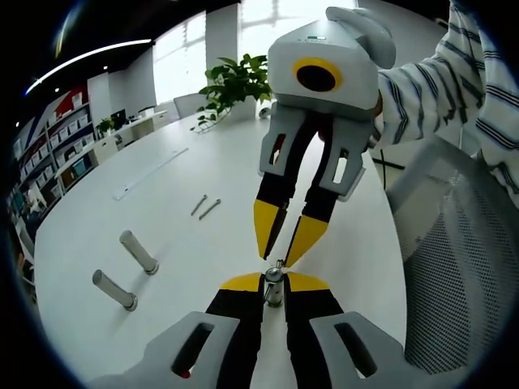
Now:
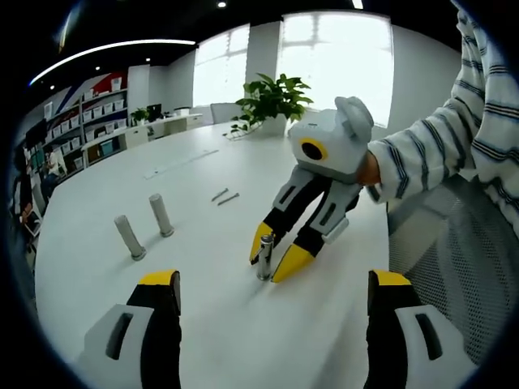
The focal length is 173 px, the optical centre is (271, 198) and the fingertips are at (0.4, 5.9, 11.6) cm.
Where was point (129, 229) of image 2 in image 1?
[109, 282]
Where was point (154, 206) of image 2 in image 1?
[127, 246]
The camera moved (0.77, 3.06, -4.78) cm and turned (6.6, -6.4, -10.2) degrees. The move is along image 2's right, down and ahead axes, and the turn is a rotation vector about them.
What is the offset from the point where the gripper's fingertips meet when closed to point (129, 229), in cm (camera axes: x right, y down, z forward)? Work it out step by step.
Match in image 1: (109, 282)
Lens distortion: too large to triangulate
Estimated depth ≈ 16.2 cm
Right of the camera ≈ -18.1 cm
Down from the camera ≈ 4.0 cm
Offset = (right, down, depth) - fingertips = (-18.1, 4.0, 16.2) - (0.4, 5.9, 11.6) = (-18.5, -1.9, 4.6) cm
Would the fingertips close on that exact spot? no
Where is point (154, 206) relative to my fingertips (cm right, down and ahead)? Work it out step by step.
Match in image 1: (127, 246)
Lens distortion: too large to triangulate
Estimated depth ≈ 19.7 cm
Right of the camera ≈ -16.0 cm
Down from the camera ≈ 1.1 cm
Offset = (right, down, depth) - fingertips = (-16.0, 1.1, 19.7) - (0.4, 5.9, 11.6) = (-16.4, -4.8, 8.1) cm
Would the fingertips close on that exact spot? no
